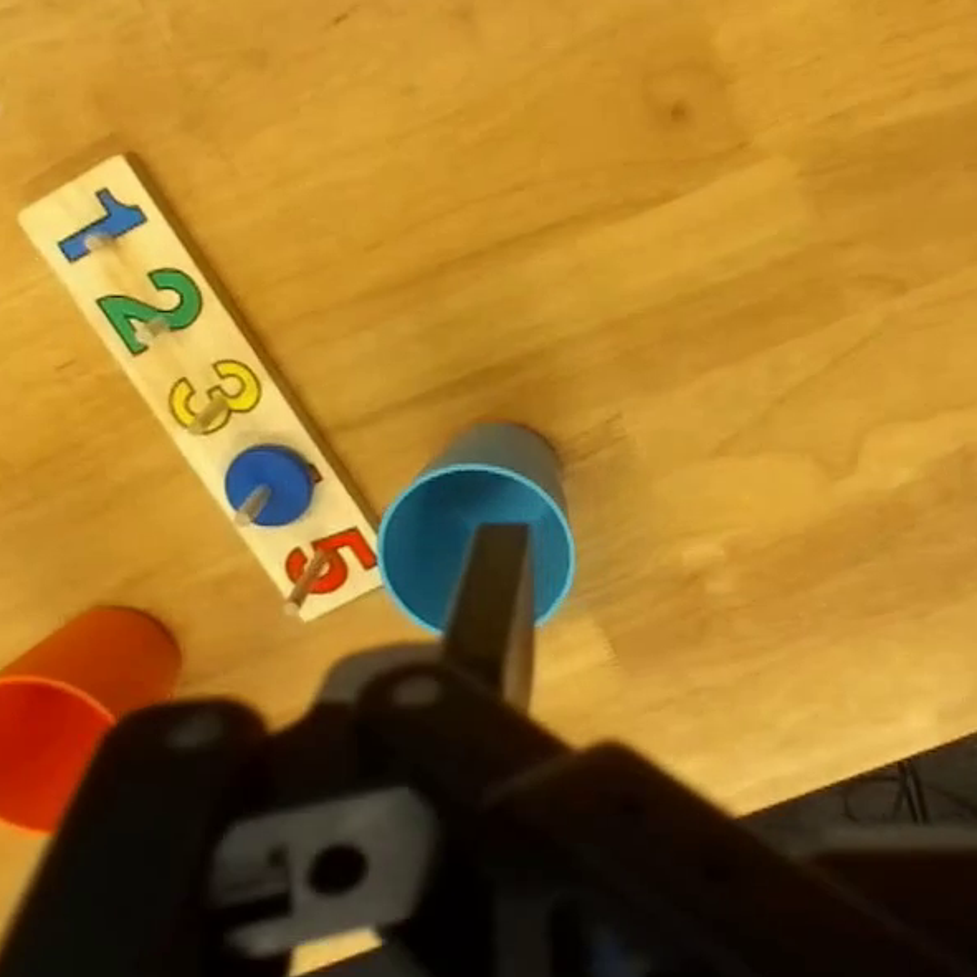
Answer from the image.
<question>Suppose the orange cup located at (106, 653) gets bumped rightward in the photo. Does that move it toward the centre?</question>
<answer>yes</answer>
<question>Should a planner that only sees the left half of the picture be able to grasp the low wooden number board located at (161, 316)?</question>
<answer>yes</answer>
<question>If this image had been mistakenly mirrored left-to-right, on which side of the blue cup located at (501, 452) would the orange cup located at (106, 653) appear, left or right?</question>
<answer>right</answer>
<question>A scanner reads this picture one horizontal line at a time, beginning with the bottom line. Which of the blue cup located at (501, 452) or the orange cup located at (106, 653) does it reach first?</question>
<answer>the orange cup</answer>
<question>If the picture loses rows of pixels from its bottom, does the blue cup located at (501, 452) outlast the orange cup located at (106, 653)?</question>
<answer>yes</answer>
